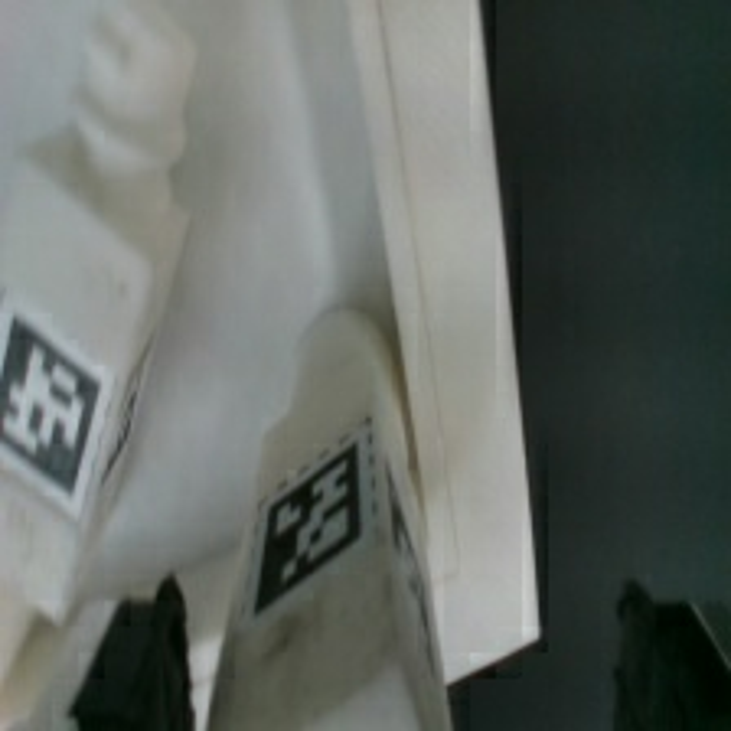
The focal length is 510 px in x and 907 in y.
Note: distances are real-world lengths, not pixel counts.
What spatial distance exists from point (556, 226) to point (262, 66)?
8.9 cm

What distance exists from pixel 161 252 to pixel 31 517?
0.05 meters

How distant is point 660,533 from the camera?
18.1cm

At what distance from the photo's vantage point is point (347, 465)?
103mm

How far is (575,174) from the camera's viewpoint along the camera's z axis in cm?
15.2

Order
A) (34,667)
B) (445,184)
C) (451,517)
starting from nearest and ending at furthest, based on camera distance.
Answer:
(445,184) → (451,517) → (34,667)

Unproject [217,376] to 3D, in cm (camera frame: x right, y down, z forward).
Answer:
(-4.7, 0.3, 15.8)

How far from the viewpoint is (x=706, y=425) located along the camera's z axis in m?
0.17

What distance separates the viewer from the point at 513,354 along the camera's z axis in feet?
0.43

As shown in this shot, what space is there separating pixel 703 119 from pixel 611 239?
3.1 cm

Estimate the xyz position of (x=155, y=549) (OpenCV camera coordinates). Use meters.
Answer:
(-0.071, 0.035, 0.170)

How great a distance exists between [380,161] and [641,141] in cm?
8.3

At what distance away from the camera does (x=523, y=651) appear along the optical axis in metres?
0.19

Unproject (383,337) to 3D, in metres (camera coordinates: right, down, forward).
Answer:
(0.004, -0.004, 0.155)

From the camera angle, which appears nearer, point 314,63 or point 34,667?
point 314,63

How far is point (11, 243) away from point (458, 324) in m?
0.10

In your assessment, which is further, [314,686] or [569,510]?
[569,510]

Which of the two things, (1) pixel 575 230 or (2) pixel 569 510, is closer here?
(1) pixel 575 230

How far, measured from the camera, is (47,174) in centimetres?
11.4

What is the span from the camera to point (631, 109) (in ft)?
0.49

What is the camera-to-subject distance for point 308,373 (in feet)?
0.47

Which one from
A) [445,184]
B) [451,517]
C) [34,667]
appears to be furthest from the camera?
[34,667]

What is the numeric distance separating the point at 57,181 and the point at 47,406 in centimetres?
3.2
